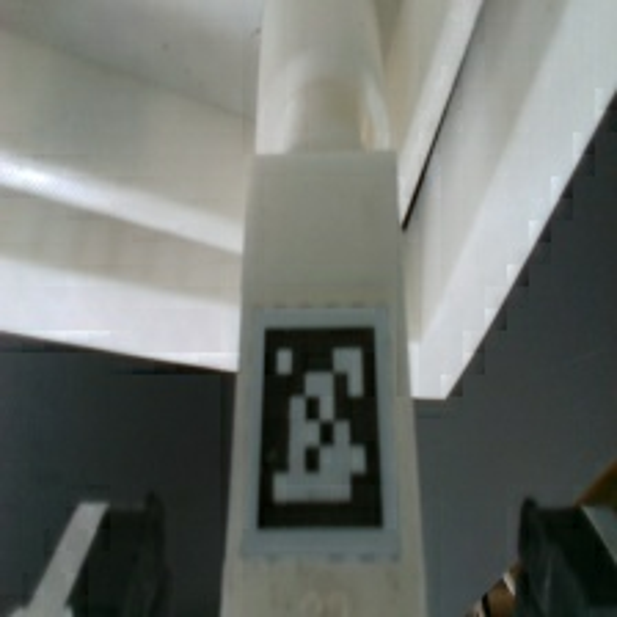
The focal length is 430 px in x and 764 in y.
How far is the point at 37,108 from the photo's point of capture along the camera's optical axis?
0.107 m

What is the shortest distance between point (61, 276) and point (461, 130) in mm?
115

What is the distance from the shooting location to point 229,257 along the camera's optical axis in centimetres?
13.2

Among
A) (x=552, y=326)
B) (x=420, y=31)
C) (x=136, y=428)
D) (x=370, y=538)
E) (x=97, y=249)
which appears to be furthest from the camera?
(x=136, y=428)

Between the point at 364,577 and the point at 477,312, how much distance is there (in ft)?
0.289

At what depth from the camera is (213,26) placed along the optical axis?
0.118m

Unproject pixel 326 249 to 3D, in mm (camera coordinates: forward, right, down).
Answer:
(80, 3, -6)

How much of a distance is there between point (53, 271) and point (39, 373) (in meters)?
0.092

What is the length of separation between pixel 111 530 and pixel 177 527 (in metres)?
0.211

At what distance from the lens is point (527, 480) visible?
0.267 metres

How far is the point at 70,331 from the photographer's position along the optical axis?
131mm

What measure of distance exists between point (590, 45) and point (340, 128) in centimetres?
5.7

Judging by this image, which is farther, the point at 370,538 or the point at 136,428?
the point at 136,428

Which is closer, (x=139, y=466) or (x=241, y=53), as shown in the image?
(x=241, y=53)

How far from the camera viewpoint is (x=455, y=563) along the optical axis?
1.064 ft

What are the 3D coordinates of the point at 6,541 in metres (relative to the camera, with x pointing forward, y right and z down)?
(0.273, -0.192, 0.084)

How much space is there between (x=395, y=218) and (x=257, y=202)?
0.026 metres

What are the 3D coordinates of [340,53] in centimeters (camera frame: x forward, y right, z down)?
(9.5, 0.6, -3.1)

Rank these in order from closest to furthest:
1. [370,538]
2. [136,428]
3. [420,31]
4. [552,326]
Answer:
1. [370,538]
2. [420,31]
3. [552,326]
4. [136,428]

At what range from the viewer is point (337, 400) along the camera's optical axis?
2.86 inches

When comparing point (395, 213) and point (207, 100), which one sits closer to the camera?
point (395, 213)

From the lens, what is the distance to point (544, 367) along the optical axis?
21.1 centimetres

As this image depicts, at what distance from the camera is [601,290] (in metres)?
0.186
